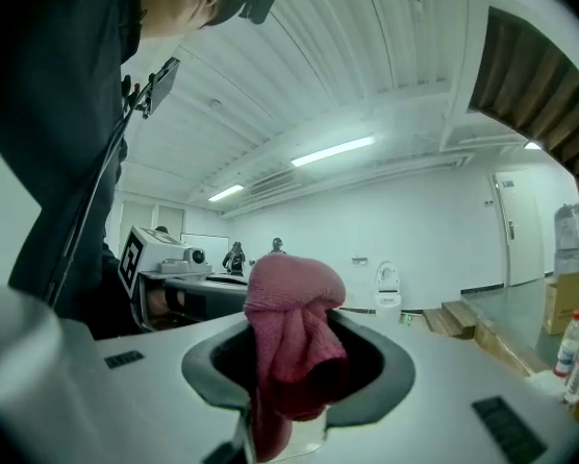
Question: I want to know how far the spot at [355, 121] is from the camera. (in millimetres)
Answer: About 1594mm

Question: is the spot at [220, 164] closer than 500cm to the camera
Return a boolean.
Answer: True

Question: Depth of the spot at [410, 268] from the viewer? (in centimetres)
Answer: About 227.0cm

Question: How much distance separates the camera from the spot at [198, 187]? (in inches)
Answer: About 139.3in

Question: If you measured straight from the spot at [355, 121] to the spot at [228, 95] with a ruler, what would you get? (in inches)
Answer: About 59.4in

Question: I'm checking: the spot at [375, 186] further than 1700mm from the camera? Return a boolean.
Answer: True

